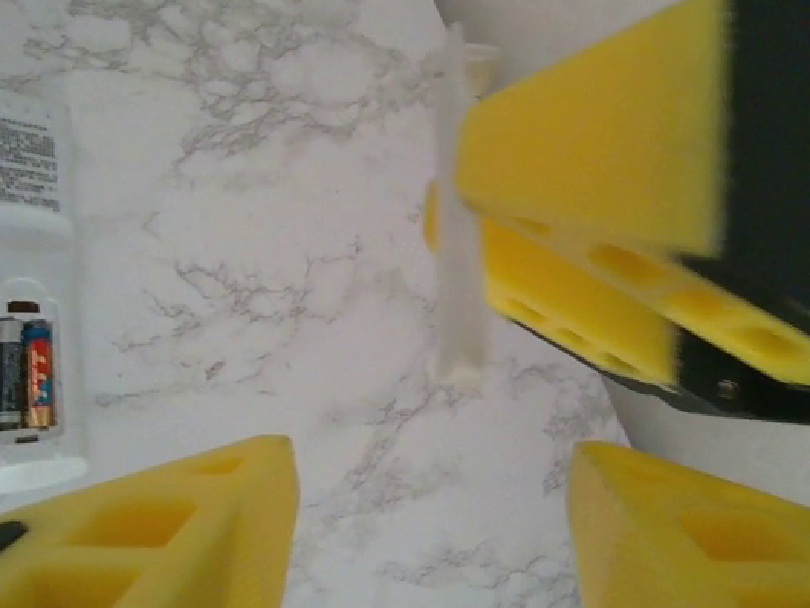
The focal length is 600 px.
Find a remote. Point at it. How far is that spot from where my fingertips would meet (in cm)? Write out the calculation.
Where the fingertips would meet: at (434, 469), depth ≈ 9.5 cm
Remote: at (11, 271), depth ≈ 25.2 cm
Ahead = object depth − fingertip depth = 25.2 − 9.5 = 15.7 cm
Right of the fingertips ≈ -17.8 cm
Down from the fingertips ≈ -3.5 cm
Distance = √(ahead² + right² + down²) = √(15.7² + (-17.8)² + (-3.5)²) = 24.0 cm
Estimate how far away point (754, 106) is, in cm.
6.9
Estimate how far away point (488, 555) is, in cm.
43.8
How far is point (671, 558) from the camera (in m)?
0.061
